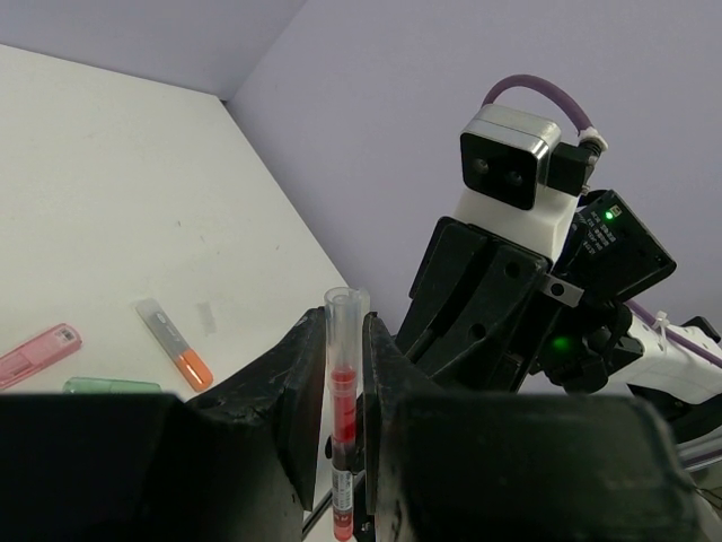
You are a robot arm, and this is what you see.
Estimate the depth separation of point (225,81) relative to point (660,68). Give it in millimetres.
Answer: 261 mm
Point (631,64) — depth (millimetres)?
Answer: 626 mm
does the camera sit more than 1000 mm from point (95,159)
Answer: no
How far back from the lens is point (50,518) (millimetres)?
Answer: 29 mm
